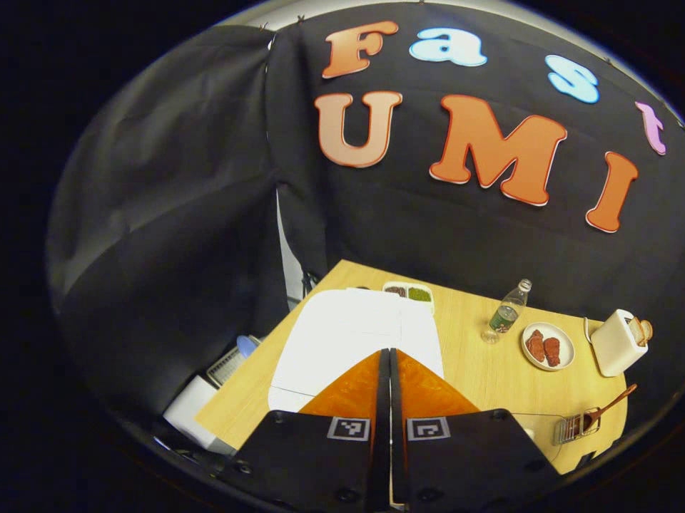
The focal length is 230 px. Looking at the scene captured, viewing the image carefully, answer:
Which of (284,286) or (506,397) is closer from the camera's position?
(506,397)

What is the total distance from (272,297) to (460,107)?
4.178ft

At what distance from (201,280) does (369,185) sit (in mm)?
716

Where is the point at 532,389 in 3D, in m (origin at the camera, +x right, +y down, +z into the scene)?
(0.425, 0.365, 0.304)

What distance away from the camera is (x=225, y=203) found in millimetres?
744

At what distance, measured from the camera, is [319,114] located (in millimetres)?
691

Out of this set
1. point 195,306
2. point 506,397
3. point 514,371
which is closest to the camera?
point 506,397

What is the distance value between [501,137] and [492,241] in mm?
359

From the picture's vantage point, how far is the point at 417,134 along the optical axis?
1.787ft

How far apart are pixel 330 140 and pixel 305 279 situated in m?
0.833

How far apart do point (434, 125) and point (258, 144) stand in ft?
2.211

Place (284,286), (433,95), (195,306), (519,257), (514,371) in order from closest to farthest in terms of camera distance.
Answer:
(514,371), (433,95), (519,257), (195,306), (284,286)

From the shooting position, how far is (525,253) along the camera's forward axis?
526 mm

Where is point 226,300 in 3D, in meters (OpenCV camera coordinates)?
(-0.515, 0.208, 0.892)

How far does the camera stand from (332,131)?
698mm

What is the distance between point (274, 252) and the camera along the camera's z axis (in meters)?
1.123

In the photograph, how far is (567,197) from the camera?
0.370 metres

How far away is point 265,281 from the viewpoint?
1134 mm

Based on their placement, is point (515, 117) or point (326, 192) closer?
point (515, 117)

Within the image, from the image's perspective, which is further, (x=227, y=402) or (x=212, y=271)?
(x=212, y=271)

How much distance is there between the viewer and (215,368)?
917 mm

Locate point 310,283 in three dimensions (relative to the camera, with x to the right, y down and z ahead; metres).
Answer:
(-0.185, 0.176, 1.292)

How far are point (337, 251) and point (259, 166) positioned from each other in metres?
0.544
